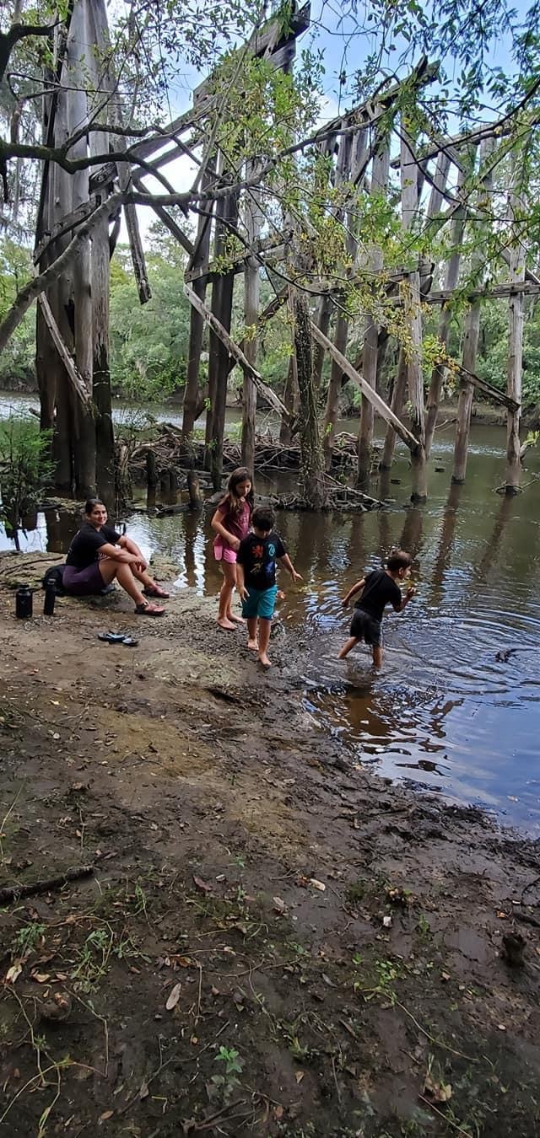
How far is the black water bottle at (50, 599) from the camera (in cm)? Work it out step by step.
Edge pixels: (51, 581), (48, 616)
Physical size ≈ 34.2 cm
Apparent size = sqrt((51 - 48)^2 + (616 - 581)^2) = 35 px
Focal length ≈ 600 px
Depth = focal length * physical size / apparent size = 600 * 34.2 / 35 = 586.3 cm
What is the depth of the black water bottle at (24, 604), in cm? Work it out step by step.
Edge pixels: (23, 585), (23, 620)
Physical size ≈ 32.7 cm
Apparent size = 620 - 585 = 35 px
Depth = focal length * physical size / apparent size = 600 * 32.7 / 35 = 560.6 cm
